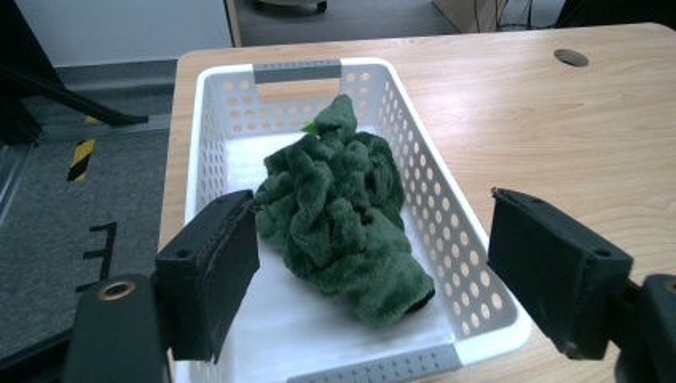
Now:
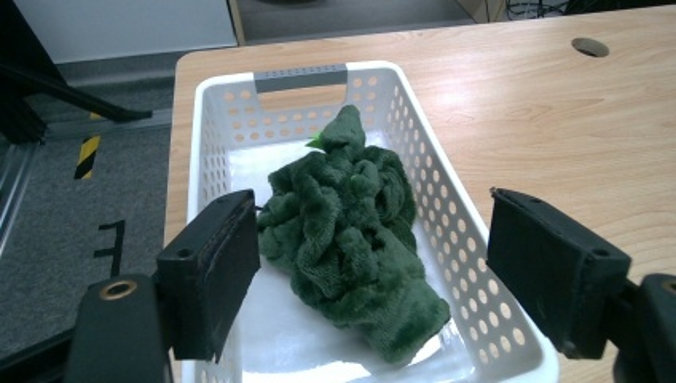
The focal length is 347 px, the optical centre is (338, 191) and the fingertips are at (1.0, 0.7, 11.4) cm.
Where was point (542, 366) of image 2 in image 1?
[516, 322]
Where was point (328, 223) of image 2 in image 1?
[320, 191]
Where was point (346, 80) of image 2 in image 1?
[340, 74]
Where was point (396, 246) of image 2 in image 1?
[383, 221]
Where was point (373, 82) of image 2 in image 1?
[366, 77]
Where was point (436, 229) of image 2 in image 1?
[422, 211]
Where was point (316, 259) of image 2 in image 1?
[308, 225]
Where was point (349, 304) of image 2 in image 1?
[339, 270]
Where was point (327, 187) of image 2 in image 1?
[320, 161]
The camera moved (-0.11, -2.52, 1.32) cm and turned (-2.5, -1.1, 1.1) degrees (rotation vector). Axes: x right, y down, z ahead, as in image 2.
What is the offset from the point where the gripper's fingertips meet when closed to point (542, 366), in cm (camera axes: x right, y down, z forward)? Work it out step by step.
Match in image 1: (516, 322)
Lens distortion: small
Corrected for the turn = (516, 322) rotated by (2.5, 1.1, -1.1) degrees = (524, 303)
Parallax in y = 303 - 366 = -63 px
Pixels from centre = 303 - 191 = 112 px
Depth = (focal length * move down - pixels from centre * move ahead) / parallax = (347 * (-2.52) - 112 * 1.32) / (-63) = (-874.44 - 147.84) / (-63) = -1022.28 / (-63) = 16.2 cm
Right of the camera ≈ 9.7 cm
Down from the camera ≈ 8.2 cm
Offset = (right, down, depth) - fingertips = (9.7, 8.2, 16.2) - (1.0, 0.7, 11.4) = (8.7, 7.5, 4.8) cm
Between the fingers? no
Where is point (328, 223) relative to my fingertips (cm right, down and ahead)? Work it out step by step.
Match in image 1: (320, 191)
Lens distortion: small
Corrected for the turn = (320, 191) rotated by (2.5, 1.1, -1.1) degrees = (327, 176)
Parallax in y = 176 - 223 = -47 px
Pixels from centre = 176 - 191 = -15 px
Depth = (focal length * move down - pixels from centre * move ahead) / parallax = (347 * (-2.52) - (-15) * 1.32) / (-47) = (-874.44 - (-19.8)) / (-47) = -854.64 / (-47) = 18.2 cm
Right of the camera = (x - centre x) * depth / focal length = (328 - 338) * 18.2 / 347 = -0.5 cm
Down from the camera = (y - centre y) * depth / focal length = (223 - 191) * 18.2 / 347 = 1.7 cm
Offset = (right, down, depth) - fingertips = (-0.5, 1.7, 18.2) - (1.0, 0.7, 11.4) = (-1.5, 1.0, 6.8) cm
Between the fingers? no
